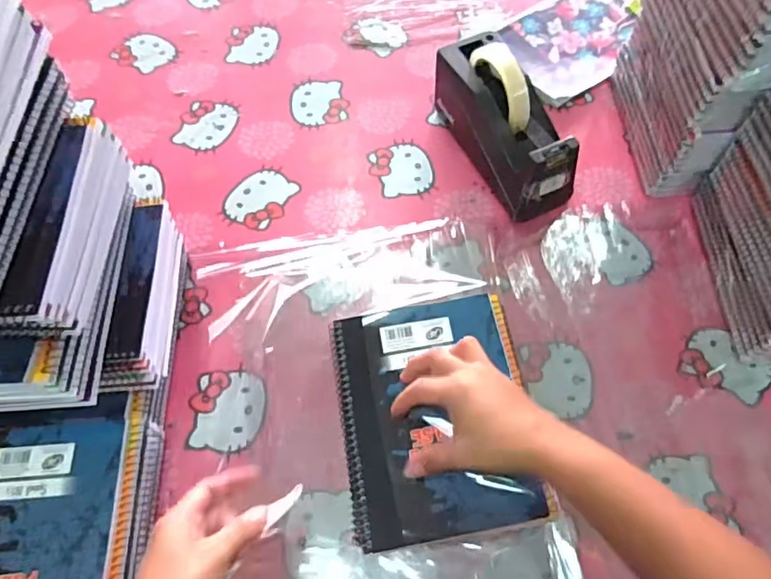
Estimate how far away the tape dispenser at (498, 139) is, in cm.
60.6
